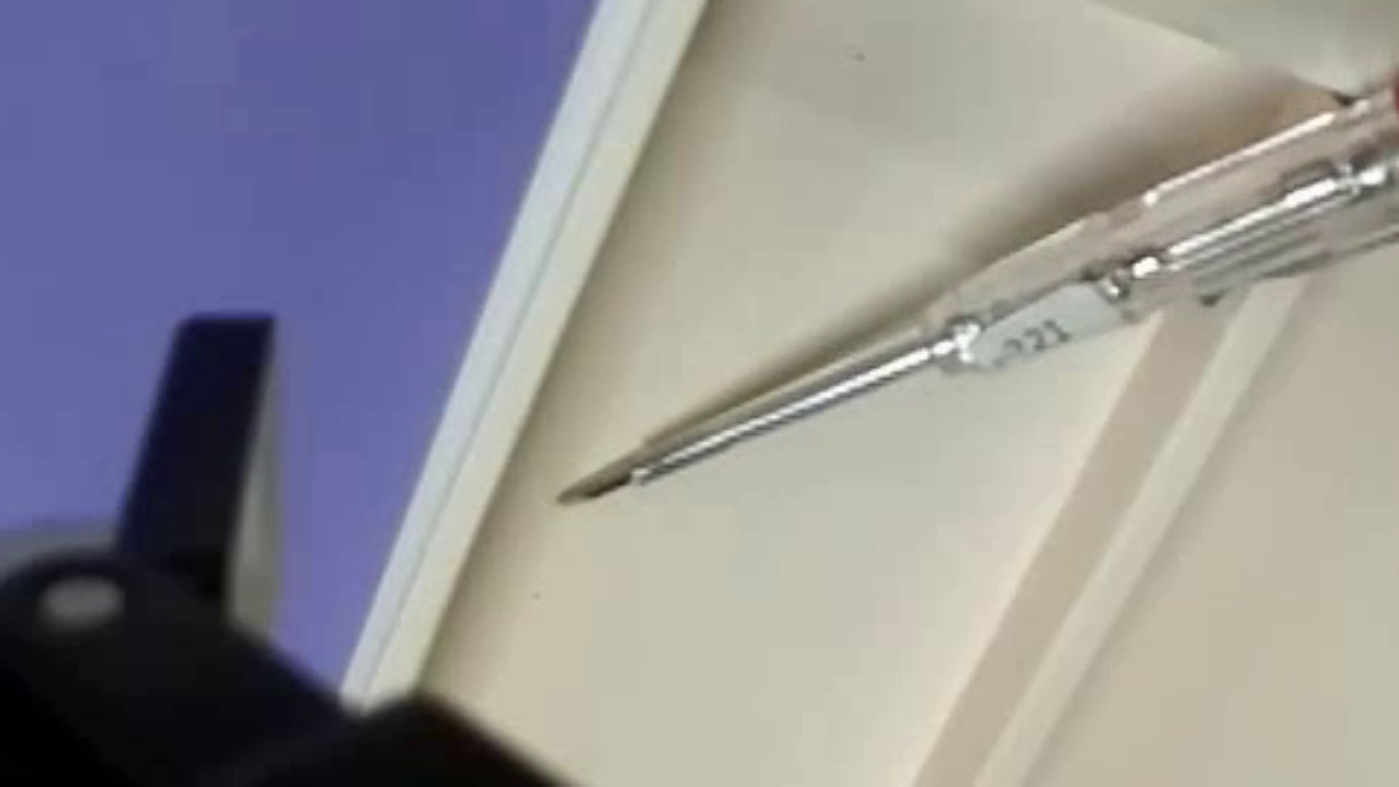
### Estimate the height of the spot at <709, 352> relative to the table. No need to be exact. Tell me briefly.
The spot at <709, 352> is 0 inches above the table.

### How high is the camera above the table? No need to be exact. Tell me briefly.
The camera is 12 inches above the table.

